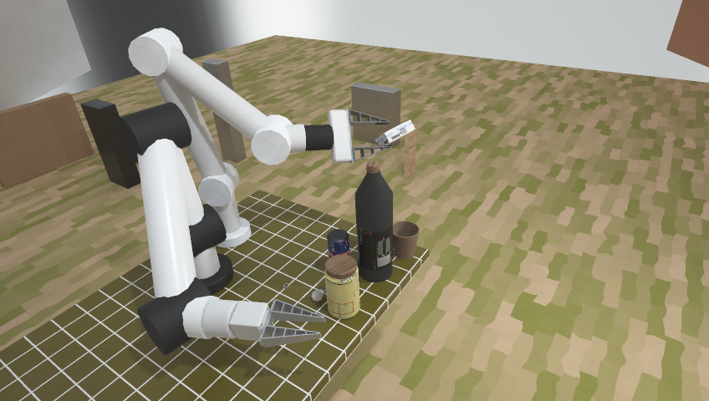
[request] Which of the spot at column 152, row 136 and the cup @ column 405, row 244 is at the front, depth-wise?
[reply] spot at column 152, row 136
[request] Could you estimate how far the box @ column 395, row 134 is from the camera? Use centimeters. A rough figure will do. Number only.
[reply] 107
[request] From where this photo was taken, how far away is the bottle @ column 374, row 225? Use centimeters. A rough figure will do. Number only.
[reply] 100
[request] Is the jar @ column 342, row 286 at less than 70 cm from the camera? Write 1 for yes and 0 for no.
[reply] 0
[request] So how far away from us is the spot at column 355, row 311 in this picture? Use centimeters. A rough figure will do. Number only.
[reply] 99
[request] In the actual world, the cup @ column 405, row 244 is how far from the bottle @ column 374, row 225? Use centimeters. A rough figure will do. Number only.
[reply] 16
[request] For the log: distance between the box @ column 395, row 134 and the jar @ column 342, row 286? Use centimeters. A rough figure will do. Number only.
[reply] 39
